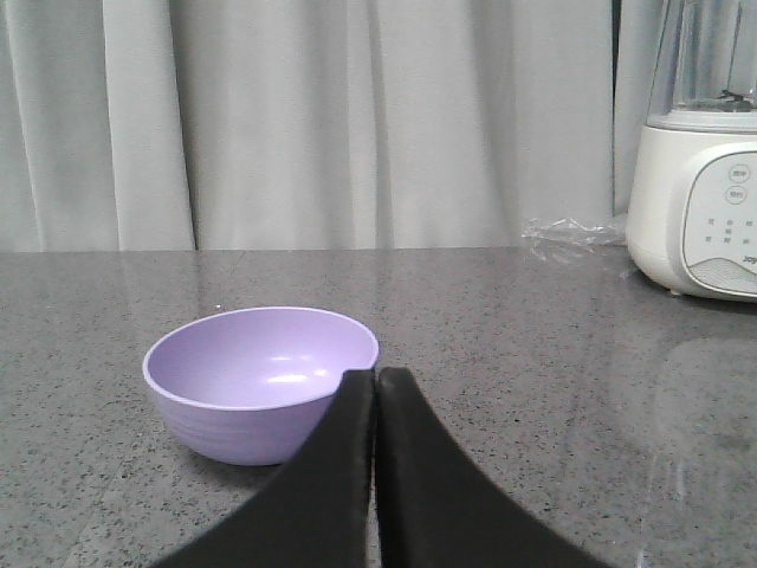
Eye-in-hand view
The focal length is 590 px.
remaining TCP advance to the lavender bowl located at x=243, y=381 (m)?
0.231 meters
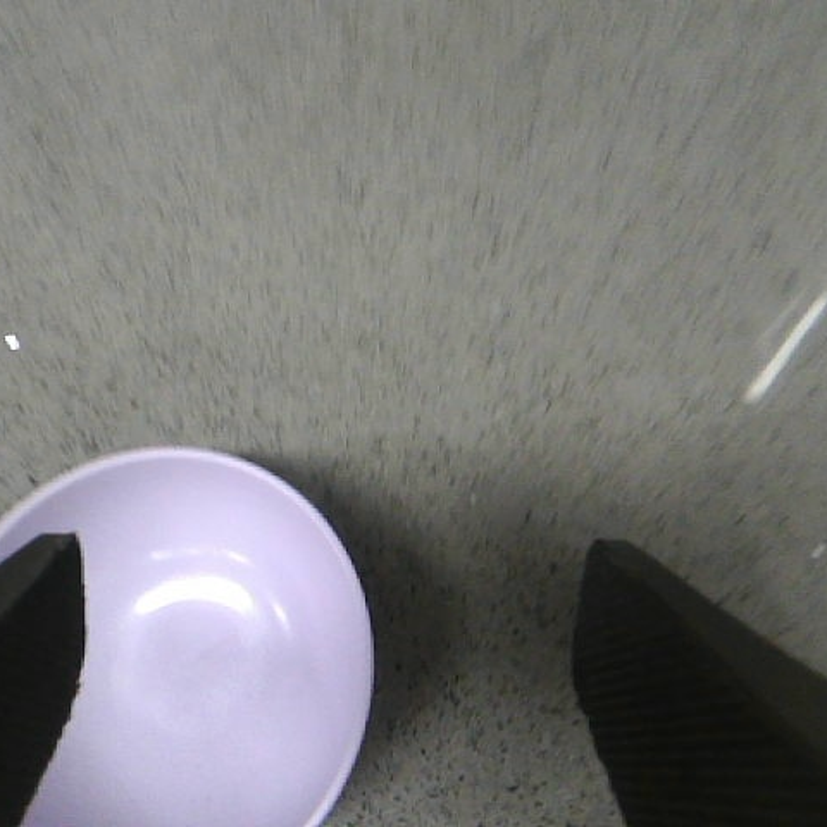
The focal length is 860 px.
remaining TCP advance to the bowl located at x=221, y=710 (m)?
0.129 meters
